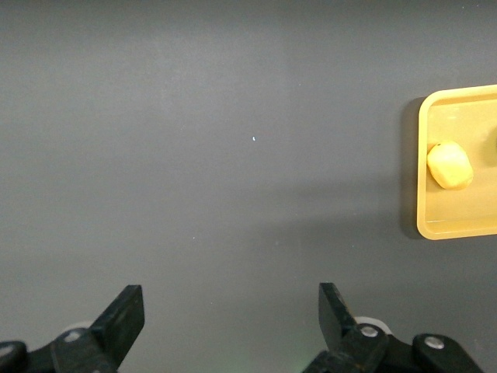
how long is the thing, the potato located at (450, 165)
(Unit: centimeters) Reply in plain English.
Judging from the image, the potato located at (450, 165) is about 9 cm long.
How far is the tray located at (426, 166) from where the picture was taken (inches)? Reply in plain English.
The camera is separated from the tray located at (426, 166) by 21 in.
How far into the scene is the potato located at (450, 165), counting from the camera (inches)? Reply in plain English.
The estimated depth of the potato located at (450, 165) from the camera is 20 in.
